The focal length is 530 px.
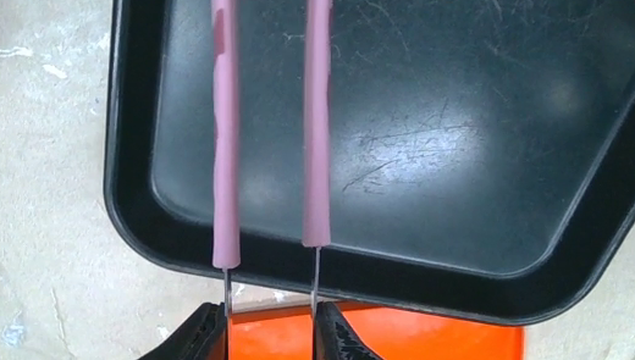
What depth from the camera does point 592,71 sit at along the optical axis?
0.240 meters

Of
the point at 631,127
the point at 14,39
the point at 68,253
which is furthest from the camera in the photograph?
the point at 68,253

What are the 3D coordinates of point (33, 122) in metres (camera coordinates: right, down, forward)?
(-0.131, -0.026, 0.238)

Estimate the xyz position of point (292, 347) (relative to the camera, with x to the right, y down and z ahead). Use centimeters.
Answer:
(-1.5, 9.7, 29.8)

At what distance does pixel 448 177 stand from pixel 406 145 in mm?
28

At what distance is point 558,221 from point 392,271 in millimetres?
89

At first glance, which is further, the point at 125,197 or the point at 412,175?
the point at 412,175

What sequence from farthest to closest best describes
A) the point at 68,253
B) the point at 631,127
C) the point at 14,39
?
the point at 68,253
the point at 631,127
the point at 14,39

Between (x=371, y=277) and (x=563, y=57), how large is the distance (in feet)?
0.439

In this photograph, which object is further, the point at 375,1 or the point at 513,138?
the point at 513,138

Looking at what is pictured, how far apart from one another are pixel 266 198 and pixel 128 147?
69 millimetres

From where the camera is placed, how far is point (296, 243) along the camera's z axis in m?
0.270

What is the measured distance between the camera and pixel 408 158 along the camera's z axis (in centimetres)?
25.4

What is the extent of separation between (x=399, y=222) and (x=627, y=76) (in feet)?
0.397

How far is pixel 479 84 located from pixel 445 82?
0.051ft

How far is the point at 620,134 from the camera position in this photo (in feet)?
0.821

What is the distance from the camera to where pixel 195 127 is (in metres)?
0.243

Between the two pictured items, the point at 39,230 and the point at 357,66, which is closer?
the point at 357,66

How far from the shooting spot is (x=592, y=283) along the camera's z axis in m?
0.261

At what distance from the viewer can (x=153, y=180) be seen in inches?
9.89

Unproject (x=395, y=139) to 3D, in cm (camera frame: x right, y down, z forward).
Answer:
(3.6, -1.8, 25.0)

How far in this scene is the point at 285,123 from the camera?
0.244 metres

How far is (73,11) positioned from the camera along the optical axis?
0.220 metres
